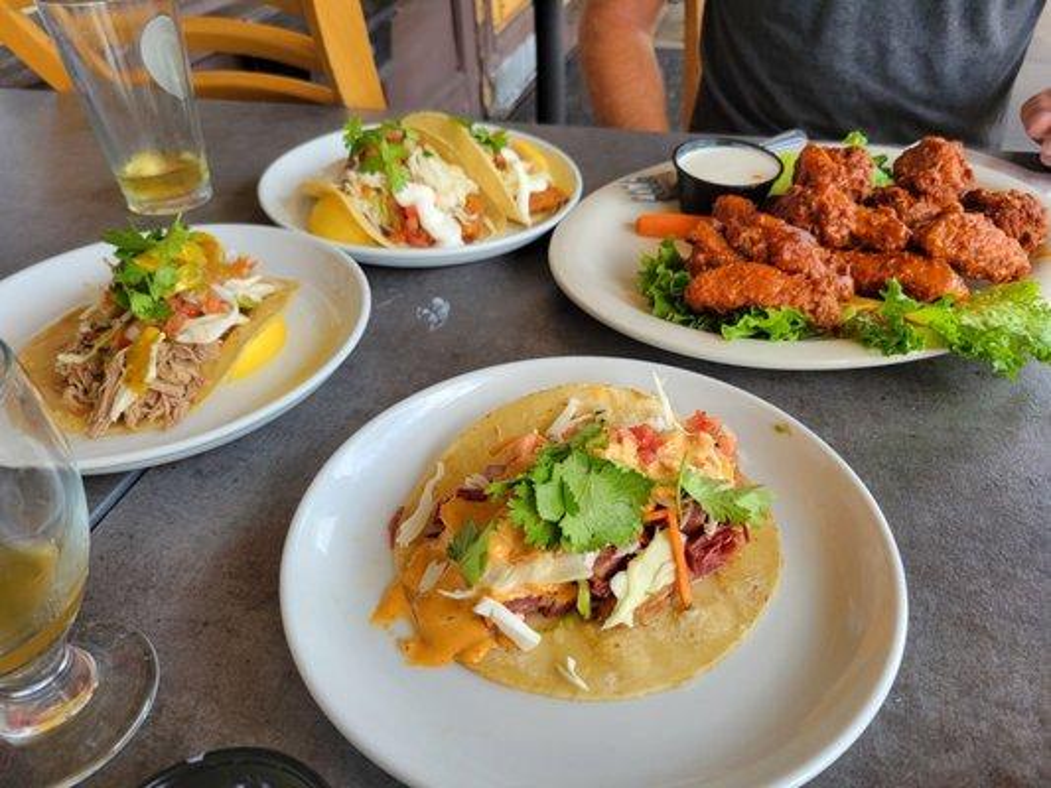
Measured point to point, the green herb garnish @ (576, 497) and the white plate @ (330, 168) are 0.410 m apart.
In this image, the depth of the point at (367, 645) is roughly 0.461 m.
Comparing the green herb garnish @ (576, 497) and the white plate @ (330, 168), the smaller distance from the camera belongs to the green herb garnish.
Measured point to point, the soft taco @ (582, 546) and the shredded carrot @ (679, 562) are 0.042 m apart.
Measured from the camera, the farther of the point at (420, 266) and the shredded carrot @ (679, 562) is the point at (420, 266).
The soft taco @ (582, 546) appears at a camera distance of 0.465 m.
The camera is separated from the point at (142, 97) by 0.755 m.
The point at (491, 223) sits 0.751 m from the camera.
